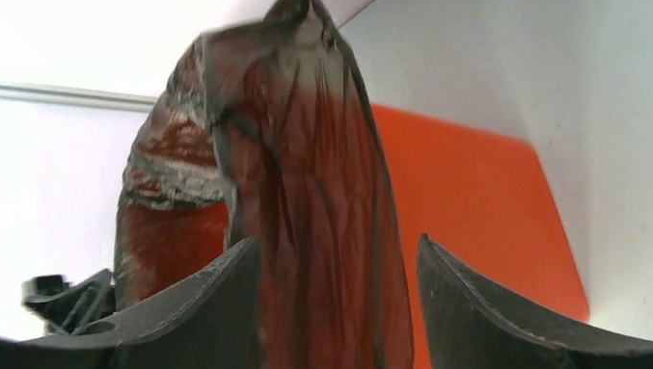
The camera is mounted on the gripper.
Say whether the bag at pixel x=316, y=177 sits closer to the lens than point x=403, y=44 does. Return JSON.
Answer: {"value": true}
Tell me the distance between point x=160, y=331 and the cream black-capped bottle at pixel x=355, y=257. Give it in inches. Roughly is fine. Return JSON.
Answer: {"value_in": null}
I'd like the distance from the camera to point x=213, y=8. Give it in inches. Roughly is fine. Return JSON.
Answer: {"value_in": 27}
